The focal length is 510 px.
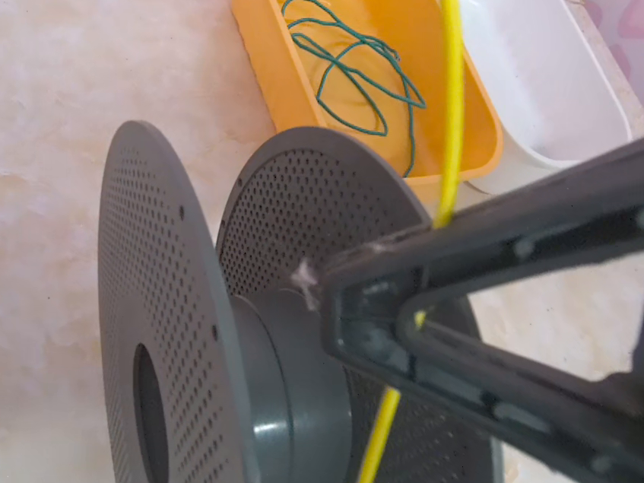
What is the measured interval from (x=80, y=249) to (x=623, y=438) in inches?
11.13

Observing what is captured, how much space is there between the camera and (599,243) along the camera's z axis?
3.17 inches

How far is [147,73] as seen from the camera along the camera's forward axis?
0.371 metres

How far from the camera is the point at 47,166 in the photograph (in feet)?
0.998

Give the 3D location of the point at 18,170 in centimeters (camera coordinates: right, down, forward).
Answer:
(-18.6, -4.1, 29.4)

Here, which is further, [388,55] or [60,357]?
[388,55]

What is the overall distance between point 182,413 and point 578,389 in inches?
3.59

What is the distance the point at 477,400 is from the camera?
9.2 centimetres

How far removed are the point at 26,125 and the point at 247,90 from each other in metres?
0.167

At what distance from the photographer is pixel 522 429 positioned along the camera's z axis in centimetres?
8.9

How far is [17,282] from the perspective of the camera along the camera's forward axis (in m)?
0.266

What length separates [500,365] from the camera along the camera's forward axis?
3.83 inches

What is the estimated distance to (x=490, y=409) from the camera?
0.298 feet

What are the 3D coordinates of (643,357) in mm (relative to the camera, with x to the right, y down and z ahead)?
(58, 21, 103)

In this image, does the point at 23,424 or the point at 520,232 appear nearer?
the point at 520,232

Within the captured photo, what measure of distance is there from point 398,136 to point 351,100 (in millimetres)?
50

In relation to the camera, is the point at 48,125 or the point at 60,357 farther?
the point at 48,125

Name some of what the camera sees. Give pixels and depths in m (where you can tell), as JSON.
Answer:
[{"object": "spool", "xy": [163, 310], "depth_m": 0.137}, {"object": "yellow cable", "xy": [368, 462]}, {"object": "hub", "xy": [291, 408], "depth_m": 0.161}]
